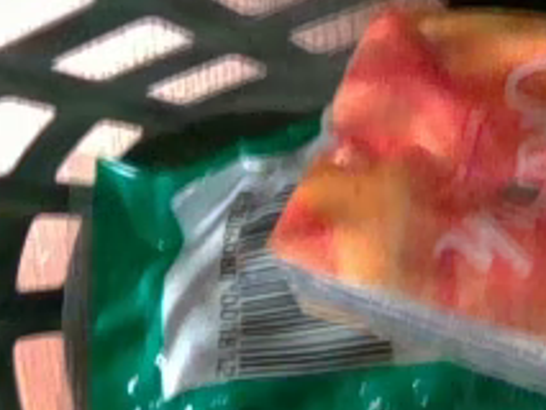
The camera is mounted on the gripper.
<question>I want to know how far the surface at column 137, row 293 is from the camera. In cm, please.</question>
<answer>Approximately 18.1 centimeters.</answer>
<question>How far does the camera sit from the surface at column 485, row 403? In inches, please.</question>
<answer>Approximately 5.2 inches.</answer>
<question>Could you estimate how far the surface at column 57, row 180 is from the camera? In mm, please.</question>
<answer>Approximately 182 millimeters.</answer>
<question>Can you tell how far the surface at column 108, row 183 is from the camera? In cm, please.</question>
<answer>Approximately 18.5 centimeters.</answer>
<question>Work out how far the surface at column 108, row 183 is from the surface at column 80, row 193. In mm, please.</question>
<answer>Approximately 7 millimeters.</answer>
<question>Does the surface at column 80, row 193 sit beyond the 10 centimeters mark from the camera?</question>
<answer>Yes.</answer>
